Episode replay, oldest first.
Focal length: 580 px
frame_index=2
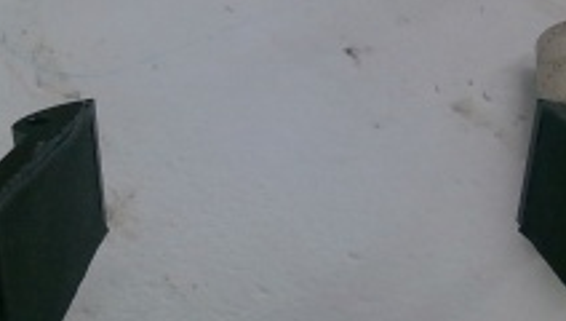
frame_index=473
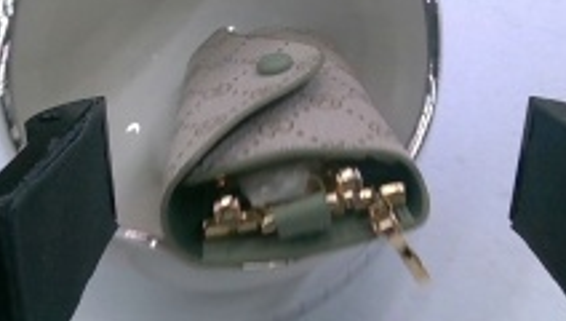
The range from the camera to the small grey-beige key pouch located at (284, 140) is 134mm.
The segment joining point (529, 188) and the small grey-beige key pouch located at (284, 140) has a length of 53mm.
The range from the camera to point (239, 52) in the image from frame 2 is 236mm.
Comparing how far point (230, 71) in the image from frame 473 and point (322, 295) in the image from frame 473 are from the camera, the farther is point (322, 295) in the image from frame 473.
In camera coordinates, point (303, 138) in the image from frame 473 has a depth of 134mm.
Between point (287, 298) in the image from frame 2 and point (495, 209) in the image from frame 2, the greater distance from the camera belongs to point (495, 209) in the image from frame 2.
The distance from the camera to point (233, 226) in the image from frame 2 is 180mm.
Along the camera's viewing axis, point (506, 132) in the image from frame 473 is 243mm out.
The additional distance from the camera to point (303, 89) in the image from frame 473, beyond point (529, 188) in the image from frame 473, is 38mm.
